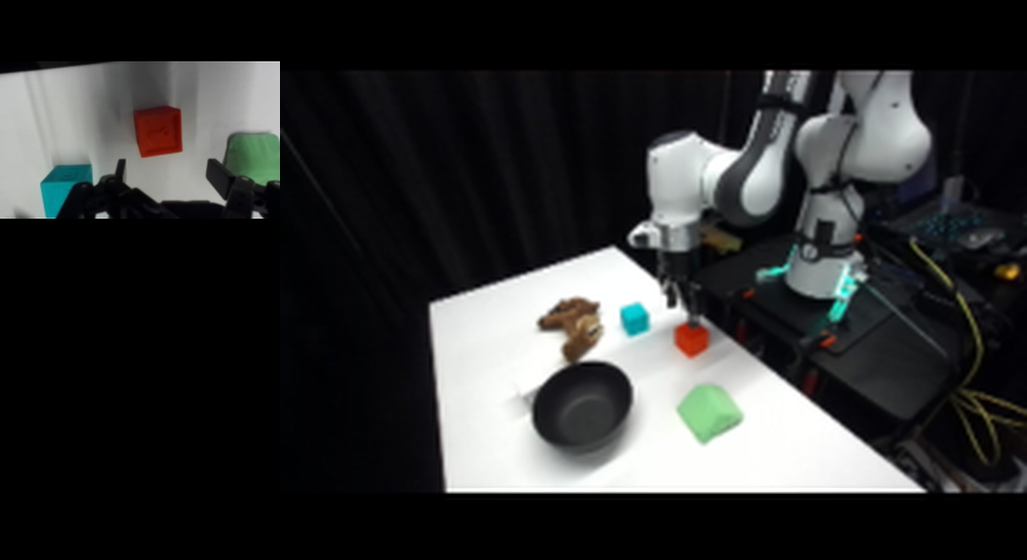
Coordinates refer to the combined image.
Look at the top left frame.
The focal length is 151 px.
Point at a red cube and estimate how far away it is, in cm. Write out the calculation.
Location: (159, 130)
Edges: (137, 134), (180, 127)
Apparent size = sqrt((180 - 137)^2 + (134 - 127)^2) = 44 px
Real size ≈ 5.5 cm
Depth = focal length * real size / apparent size = 151 * 5.5 / 44 = 18.9 cm
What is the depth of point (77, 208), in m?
0.08
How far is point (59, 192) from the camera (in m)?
0.20
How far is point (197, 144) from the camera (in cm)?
25.3
